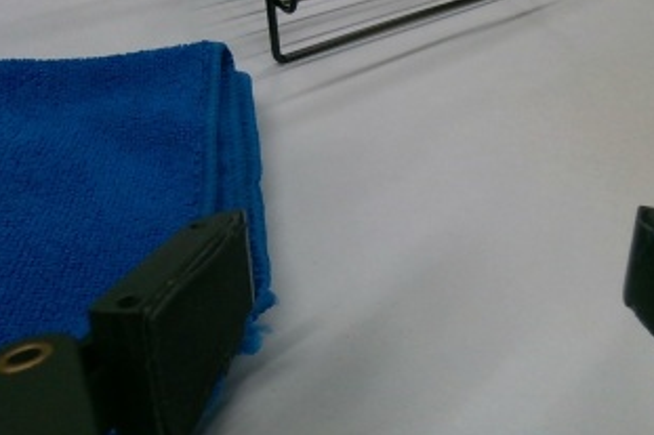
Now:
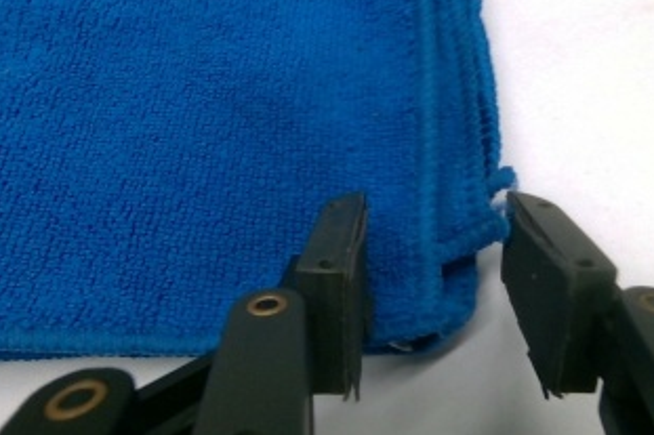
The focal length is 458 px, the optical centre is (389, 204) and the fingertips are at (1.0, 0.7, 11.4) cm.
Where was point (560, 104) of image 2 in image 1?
[323, 250]
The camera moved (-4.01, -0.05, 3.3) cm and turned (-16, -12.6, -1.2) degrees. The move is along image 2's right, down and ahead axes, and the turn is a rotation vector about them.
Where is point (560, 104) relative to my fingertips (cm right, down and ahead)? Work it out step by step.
In image 1: (323, 250)
Lens distortion: small
With the camera's turn undone = (323, 250) rotated by (16, 12.6, 1.2) degrees = (425, 120)
Parallax in x = 425 - 560 = -135 px
Pixels from centre = 425 - 389 = 36 px
Depth = (focal length * move right - pixels from centre * move ahead) / parallax = (458 * (-4.01) - 36 * 3.3) / (-135) = (-1836.58 - 118.8) / (-135) = -1955.38 / (-135) = 14.5 cm
Right of the camera = (x - centre x) * depth / focal length = (560 - 389) * 14.5 / 458 = 5.4 cm
Down from the camera = (y - centre y) * depth / focal length = (104 - 204) * 14.5 / 458 = -3.2 cm
From the fingertips = (right, down, depth) - fingertips = (5.4, -3.2, 14.5) - (1.0, 0.7, 11.4) = (4.4, -3.9, 3.1) cm
Would closing now pinch that exact spot? no
